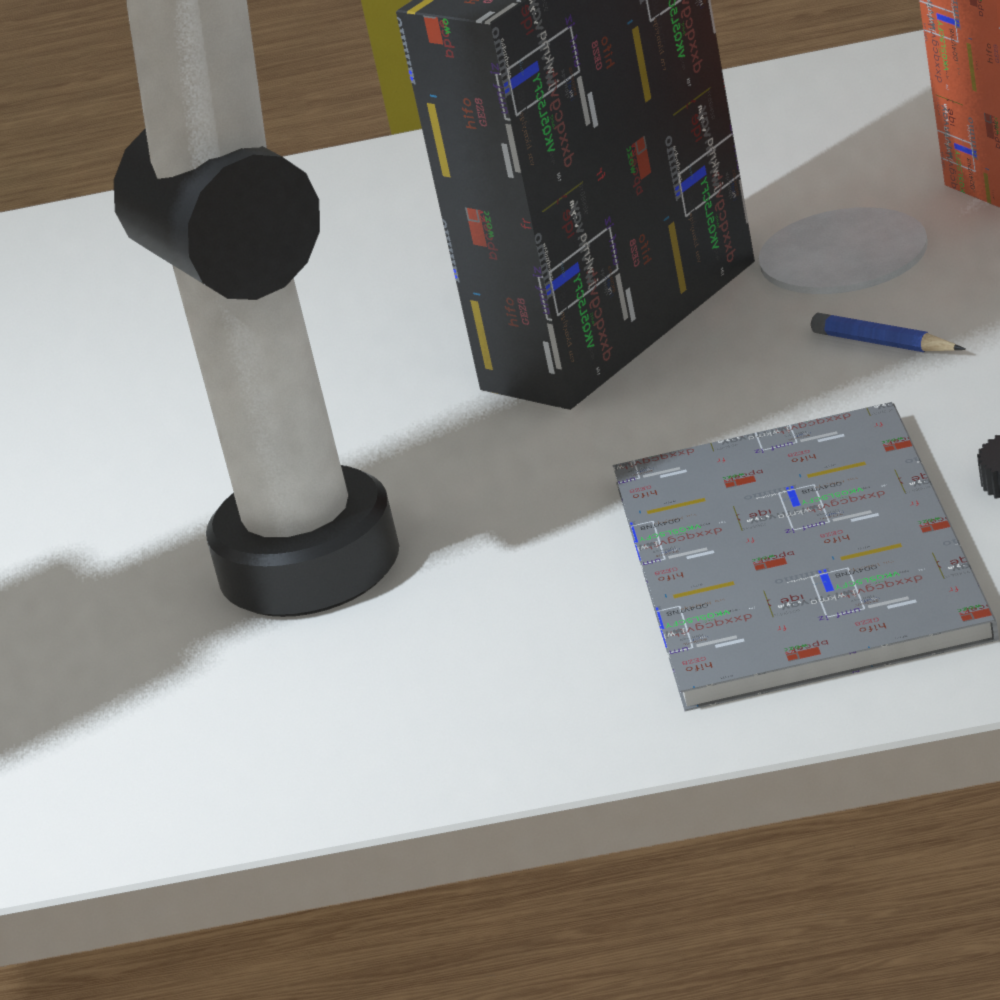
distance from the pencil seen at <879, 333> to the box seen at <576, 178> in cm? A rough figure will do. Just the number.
17

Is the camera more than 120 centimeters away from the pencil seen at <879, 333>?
yes

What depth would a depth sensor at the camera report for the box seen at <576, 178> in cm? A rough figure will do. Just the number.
164

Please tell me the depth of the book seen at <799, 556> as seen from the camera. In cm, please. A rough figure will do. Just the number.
150

